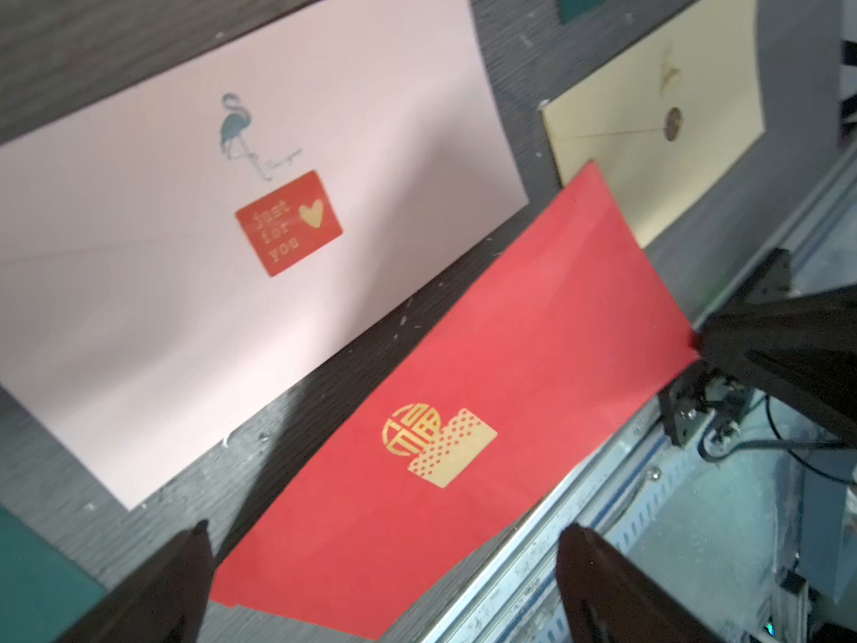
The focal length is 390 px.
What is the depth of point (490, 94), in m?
0.183
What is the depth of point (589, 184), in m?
0.127
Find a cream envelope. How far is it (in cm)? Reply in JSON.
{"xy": [688, 68], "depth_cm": 24.8}
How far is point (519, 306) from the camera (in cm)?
13.8
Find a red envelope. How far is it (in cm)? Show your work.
Location: (561, 340)
Opposite edges: (300, 620), (646, 257)
Size in the image = √((646 − 300)² + (620 − 257)²) = 501 px
Actual size ≈ 20.5 cm
Depth = focal length × actual size / size in the image = 390 × 20.5 / 501 = 16.0 cm
